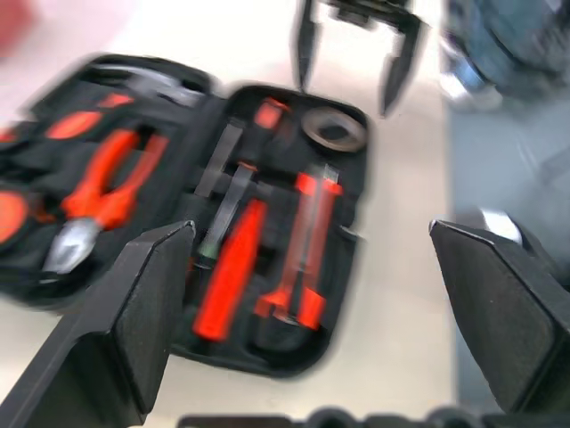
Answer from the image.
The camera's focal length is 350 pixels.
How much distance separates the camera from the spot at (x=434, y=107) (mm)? The camera is 370 mm from the spot at (x=434, y=107).
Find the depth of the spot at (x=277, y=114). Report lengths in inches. It's about 12.6 in away.
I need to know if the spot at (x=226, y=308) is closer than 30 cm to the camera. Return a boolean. true
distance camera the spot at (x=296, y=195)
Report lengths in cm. About 27.6 cm from the camera.
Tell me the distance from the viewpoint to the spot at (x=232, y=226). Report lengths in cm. About 25.4 cm.
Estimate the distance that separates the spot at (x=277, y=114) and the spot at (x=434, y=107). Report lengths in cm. The distance is about 17.4 cm.
